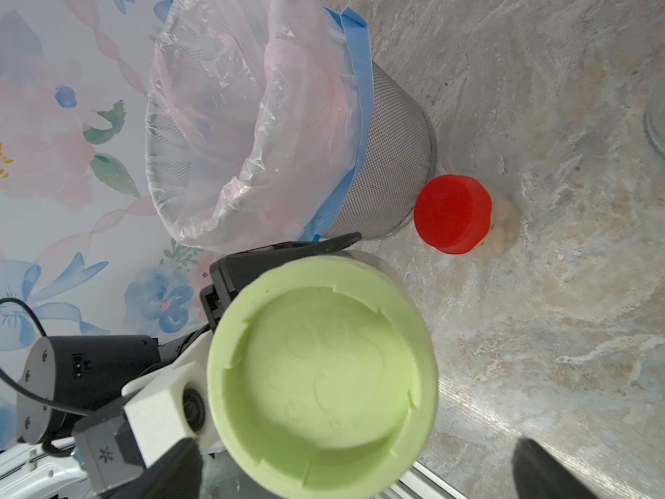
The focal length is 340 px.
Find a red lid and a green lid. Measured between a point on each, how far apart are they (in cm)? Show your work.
Red lid: at (452, 213), depth ≈ 31.8 cm
Green lid: at (323, 365), depth ≈ 11.7 cm
Offset across the image ≈ 12.3 cm
Depth offset = 31.8 - 11.7 = 20.1 cm
Total distance = √(offset across the image² + depth offset²) = √(12.3² + 20.1²) = 23.6 cm
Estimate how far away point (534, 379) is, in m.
0.384
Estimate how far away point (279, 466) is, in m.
0.114
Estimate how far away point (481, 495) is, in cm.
41.3
